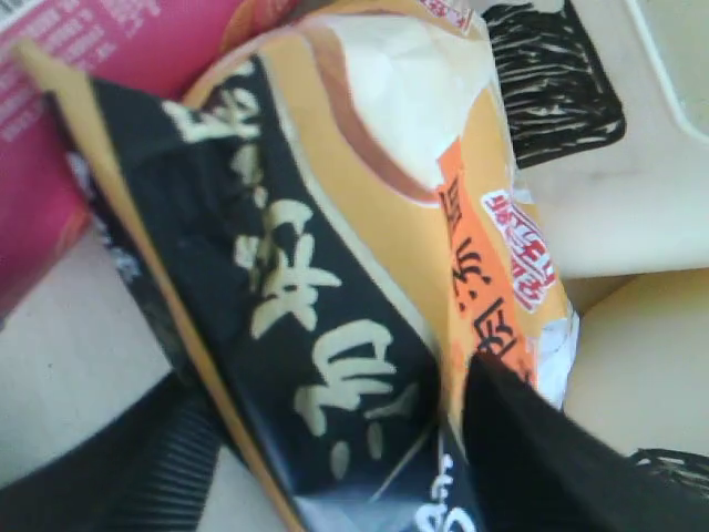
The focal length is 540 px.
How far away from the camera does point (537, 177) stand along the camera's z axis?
19.5cm

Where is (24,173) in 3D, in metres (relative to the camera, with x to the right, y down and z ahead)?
(-0.052, -0.011, 0.087)

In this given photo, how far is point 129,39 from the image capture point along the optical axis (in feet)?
0.324

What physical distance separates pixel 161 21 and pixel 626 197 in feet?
0.474

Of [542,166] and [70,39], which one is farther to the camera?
[542,166]

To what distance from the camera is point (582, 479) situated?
7.2 centimetres

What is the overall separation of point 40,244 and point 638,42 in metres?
0.154

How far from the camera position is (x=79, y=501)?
0.063m

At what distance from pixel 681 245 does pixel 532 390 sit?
0.355ft

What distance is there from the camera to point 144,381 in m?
0.148

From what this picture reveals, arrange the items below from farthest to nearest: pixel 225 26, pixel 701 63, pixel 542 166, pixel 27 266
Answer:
pixel 542 166
pixel 701 63
pixel 225 26
pixel 27 266

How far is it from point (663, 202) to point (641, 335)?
0.217 feet

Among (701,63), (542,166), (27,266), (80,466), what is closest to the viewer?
(80,466)

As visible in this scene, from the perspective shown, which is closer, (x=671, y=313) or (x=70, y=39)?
(x=70, y=39)

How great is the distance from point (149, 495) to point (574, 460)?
59mm

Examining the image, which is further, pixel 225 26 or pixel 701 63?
pixel 701 63

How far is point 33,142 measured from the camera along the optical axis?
3.43 inches

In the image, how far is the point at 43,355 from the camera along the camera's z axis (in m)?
0.136

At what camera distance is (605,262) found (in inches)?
7.85

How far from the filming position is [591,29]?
160mm

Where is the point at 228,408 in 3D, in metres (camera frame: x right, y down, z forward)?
(-0.020, 0.026, 0.087)

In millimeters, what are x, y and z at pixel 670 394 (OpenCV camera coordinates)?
(111, 53, 193)

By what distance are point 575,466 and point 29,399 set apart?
0.402 ft
